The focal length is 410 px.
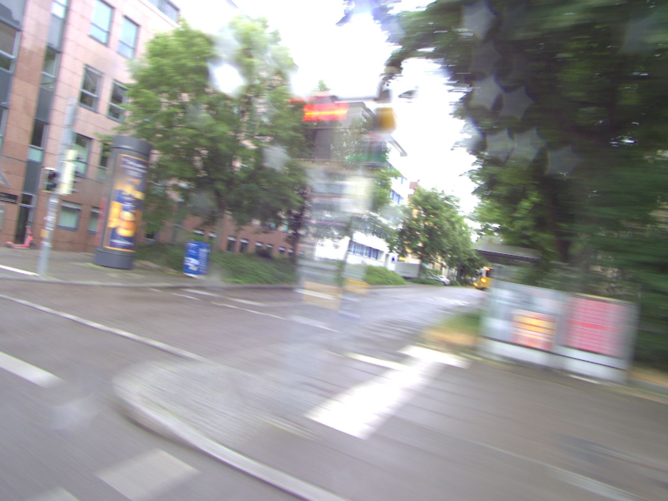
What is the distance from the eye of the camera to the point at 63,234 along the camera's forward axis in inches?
795

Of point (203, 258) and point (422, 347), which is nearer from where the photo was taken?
point (422, 347)

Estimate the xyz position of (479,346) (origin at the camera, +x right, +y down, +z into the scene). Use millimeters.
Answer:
(2780, 1767, 7976)

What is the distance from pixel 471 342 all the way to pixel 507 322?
0.79 meters

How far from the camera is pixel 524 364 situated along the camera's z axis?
25.3 ft

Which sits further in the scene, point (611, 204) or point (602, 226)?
point (602, 226)

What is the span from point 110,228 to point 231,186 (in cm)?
556

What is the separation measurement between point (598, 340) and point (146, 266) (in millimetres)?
16530

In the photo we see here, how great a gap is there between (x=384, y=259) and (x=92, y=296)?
55.5 m

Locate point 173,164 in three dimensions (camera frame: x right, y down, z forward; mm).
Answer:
(-6589, -3390, 16642)

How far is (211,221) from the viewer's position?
62.6ft

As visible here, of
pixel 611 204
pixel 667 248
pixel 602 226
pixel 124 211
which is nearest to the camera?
pixel 667 248

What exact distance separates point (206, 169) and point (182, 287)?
6985 millimetres

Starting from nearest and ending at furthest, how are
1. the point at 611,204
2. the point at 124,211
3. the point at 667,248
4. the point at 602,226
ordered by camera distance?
1. the point at 667,248
2. the point at 611,204
3. the point at 602,226
4. the point at 124,211

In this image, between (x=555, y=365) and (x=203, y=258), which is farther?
(x=203, y=258)

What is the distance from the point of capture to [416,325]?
10.9 m

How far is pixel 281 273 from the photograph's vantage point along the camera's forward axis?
64.9 feet

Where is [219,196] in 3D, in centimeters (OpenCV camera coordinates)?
(-526, -236, 1876)

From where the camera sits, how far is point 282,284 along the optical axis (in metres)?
18.7

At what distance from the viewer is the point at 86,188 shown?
20.8 metres

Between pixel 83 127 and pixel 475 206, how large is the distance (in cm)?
2736

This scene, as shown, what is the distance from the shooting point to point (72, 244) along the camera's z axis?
20.7 m

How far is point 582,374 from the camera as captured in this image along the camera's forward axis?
24.1ft
